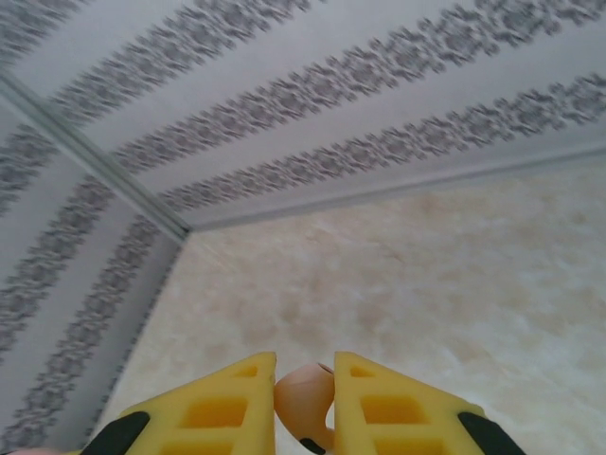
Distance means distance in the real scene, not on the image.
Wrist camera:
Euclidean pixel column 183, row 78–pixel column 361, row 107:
0.275 meters.
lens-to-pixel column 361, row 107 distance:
0.532 meters.
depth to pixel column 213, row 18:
0.477 meters.
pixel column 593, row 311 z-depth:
0.375 meters.
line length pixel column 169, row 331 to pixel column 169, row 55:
0.478 meters.
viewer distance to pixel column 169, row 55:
0.538 meters.
